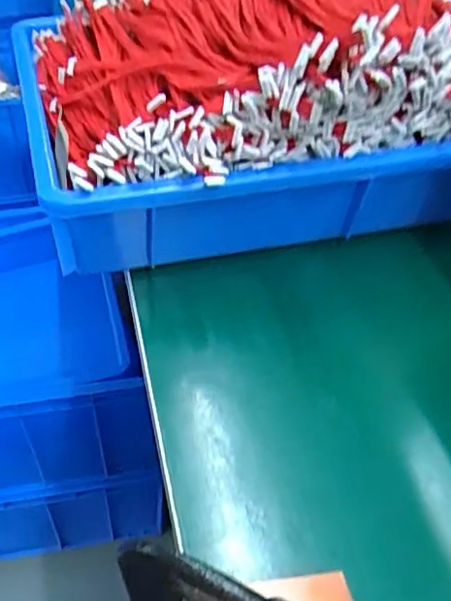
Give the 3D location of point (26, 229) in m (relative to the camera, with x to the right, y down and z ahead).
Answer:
(-0.300, -0.104, 0.872)

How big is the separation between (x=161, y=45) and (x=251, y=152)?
0.138m

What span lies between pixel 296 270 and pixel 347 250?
0.133 ft

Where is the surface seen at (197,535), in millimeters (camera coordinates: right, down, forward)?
(-14, 120, 286)

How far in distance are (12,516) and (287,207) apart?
702 millimetres

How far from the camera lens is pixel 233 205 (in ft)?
1.312

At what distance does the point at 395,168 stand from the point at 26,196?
1.088 metres

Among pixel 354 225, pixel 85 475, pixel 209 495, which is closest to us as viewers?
pixel 209 495

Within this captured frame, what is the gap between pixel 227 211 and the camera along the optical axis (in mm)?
403

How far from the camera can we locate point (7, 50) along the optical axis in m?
1.469

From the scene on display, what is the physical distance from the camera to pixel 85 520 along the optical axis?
907 millimetres

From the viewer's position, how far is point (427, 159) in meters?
0.421

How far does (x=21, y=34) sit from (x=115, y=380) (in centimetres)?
37.2

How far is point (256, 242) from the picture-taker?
17.41 inches

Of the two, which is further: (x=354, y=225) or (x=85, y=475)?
(x=85, y=475)

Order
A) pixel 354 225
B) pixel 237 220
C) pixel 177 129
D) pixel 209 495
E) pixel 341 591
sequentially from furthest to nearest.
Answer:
1. pixel 354 225
2. pixel 237 220
3. pixel 177 129
4. pixel 209 495
5. pixel 341 591

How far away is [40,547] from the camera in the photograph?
93.1 cm

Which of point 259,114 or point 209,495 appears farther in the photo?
point 259,114

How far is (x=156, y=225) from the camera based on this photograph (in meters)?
0.398

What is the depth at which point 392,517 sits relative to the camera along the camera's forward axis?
1.006 ft

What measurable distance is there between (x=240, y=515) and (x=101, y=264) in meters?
0.204

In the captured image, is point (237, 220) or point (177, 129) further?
point (237, 220)

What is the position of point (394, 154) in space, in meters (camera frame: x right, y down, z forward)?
(0.103, -0.088, 0.408)
